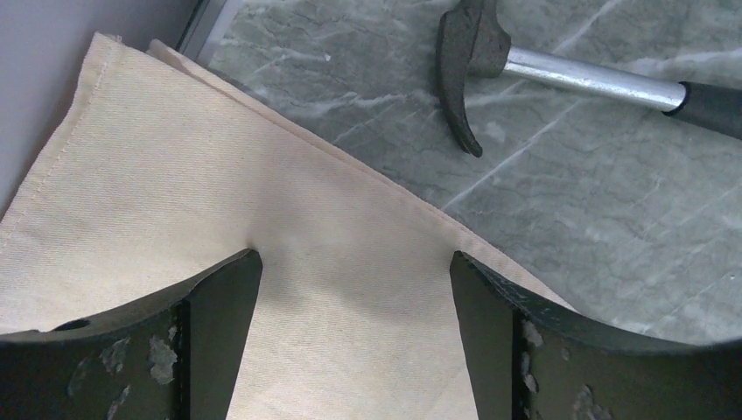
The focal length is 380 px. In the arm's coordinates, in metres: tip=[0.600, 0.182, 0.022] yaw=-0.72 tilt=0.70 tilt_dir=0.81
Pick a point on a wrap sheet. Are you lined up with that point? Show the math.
Wrap sheet: at (178, 178)
Where the gripper would land if it went straight down: (354, 255)
Gap right in the picture: about -0.066 m
Gap up in the picture: about 0.030 m
Picture right, in the arm's axes = (cos(yaw), sin(yaw)) = (cos(-0.72), sin(-0.72)) = (0.752, -0.659)
Picture up, in the arm's axes = (-sin(yaw), cos(yaw)) = (0.659, 0.752)
Move = gap right * picture right + gap up * picture up = -0.066 * (0.752, -0.659) + 0.030 * (0.659, 0.752) = (-0.030, 0.066) m
Target = tip + move = (0.600, 0.182) + (-0.030, 0.066) = (0.570, 0.248) m
Distance to move = sqrt((-0.030)^2 + 0.066^2) = 0.072 m
Lined up (within 0.02 m)? 0.072 >= 0.02, so no
